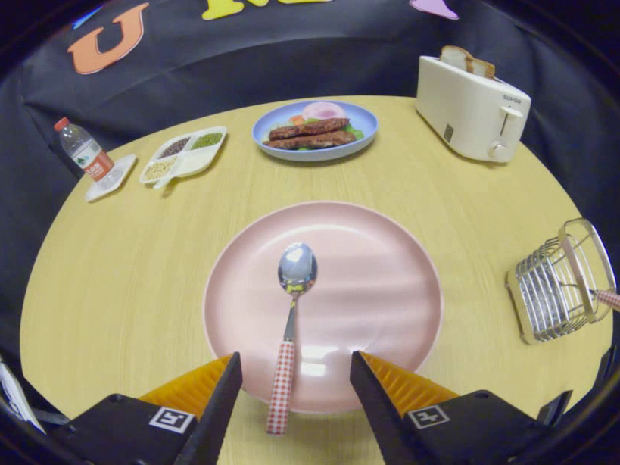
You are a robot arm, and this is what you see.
Q1. Which of the two, the spot at (364, 122) or the pink plate @ (385, 292), is further from the camera?
A: the spot at (364, 122)
B: the pink plate @ (385, 292)
A1. A

Q2. How far apart, point to point, are the spot at (364, 122) and the pink plate @ (385, 292)?
A: 141 cm
B: 33 cm
C: 292 cm
D: 68 cm
A2. B

Q3. How far does the camera sit from the spot at (199, 355)?
A: 18 cm
B: 29 cm
A3. A

Q4. What depth does the camera see the spoon @ (289, 330) at?
A: 18 cm
B: 28 cm
A4. A

Q5. Is the spot at (241, 120) farther from the camera than the spot at (243, 326), or is it the other way around?
A: the spot at (241, 120)
B: the spot at (243, 326)
A5. A

Q6. Can you tell how far the spot at (168, 108) is from the camera?
A: 52 cm
B: 76 cm
C: 161 cm
D: 111 cm
A6. A

Q7. What is the depth value of the spot at (334, 382)?
A: 5 cm
B: 15 cm
C: 9 cm
D: 3 cm
A7. B

Q8. Could you tell me how far apart the spot at (334, 382) and the spoon @ (289, 330) really are?
A: 6 cm
B: 10 cm
A8. A

